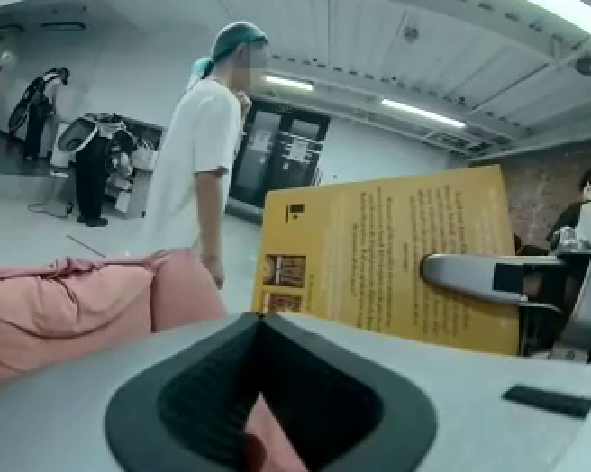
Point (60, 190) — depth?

Roughly 272 centimeters from the viewpoint.

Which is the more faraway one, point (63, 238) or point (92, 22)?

Point (92, 22) is further away.

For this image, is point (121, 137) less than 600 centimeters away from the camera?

yes

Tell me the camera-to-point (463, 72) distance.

Its depth is about 260 centimeters.

